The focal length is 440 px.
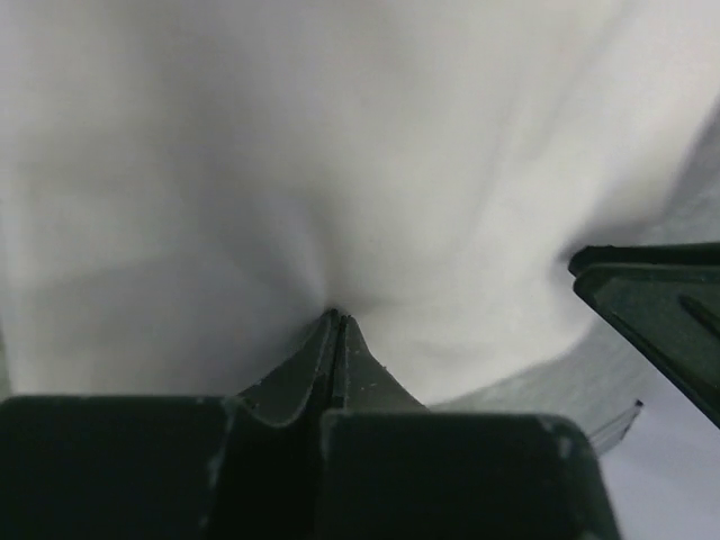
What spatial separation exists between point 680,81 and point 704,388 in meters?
0.157

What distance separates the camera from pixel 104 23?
0.283 ft

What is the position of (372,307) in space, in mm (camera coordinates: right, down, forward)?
(5, 13, 167)

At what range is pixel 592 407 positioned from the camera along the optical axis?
49.6cm

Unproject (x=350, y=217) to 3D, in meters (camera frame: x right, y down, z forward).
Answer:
(-0.003, -0.017, 0.140)

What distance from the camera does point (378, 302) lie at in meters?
0.167

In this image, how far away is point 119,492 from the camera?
30 millimetres

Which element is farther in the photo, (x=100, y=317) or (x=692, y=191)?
(x=692, y=191)

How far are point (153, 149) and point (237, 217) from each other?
2.7 centimetres

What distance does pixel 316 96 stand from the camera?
11.6 cm

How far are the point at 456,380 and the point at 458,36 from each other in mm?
167

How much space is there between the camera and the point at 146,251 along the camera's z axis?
116 mm

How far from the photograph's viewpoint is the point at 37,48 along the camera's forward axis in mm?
85

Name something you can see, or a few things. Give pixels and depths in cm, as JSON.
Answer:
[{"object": "white cloth", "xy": [338, 146], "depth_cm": 12.7}]

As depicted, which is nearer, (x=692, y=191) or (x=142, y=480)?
(x=142, y=480)

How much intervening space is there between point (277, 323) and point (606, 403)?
20.53 inches

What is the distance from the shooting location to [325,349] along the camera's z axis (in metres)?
0.110

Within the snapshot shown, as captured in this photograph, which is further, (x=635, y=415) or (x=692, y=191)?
(x=635, y=415)
